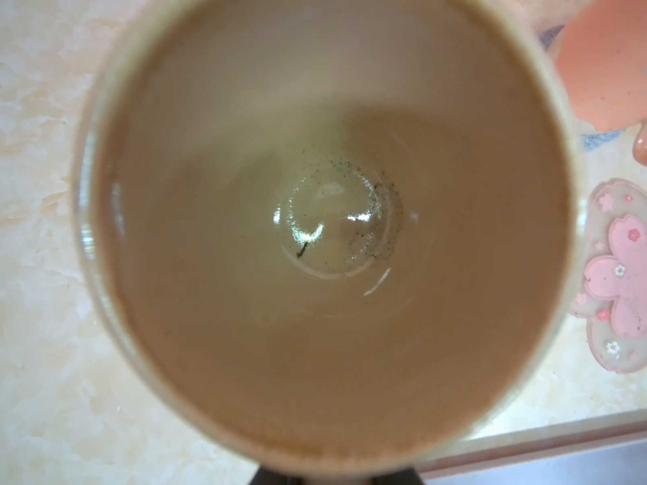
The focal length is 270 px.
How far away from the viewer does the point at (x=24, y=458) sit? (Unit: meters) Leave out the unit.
0.226

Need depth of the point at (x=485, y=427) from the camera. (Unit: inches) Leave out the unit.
8.9

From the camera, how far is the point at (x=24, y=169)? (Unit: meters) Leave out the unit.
0.227

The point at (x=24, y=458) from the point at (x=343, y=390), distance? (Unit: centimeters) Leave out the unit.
30.8

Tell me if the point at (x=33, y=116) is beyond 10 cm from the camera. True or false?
True

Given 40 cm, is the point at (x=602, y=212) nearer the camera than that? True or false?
True

